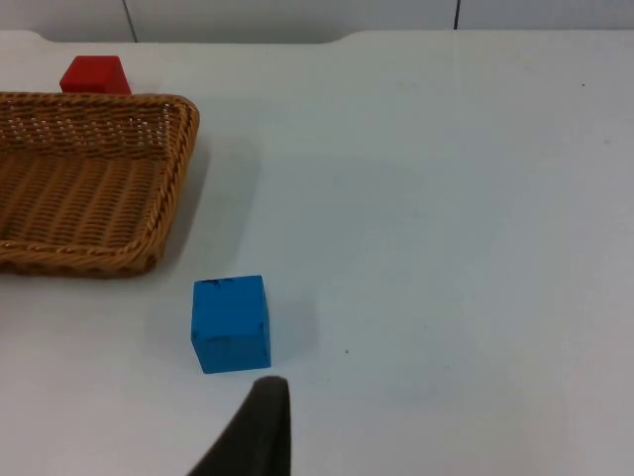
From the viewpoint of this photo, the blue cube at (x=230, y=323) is 40.4 centimeters away.
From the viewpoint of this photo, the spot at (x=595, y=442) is 38.6 centimeters away.
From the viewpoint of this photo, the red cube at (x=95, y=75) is 61.5 centimeters away.
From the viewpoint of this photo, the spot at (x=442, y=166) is 56.6 centimeters away.
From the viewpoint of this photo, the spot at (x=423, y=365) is 43.0 centimeters away.
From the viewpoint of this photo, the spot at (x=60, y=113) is 56.5 centimeters away.
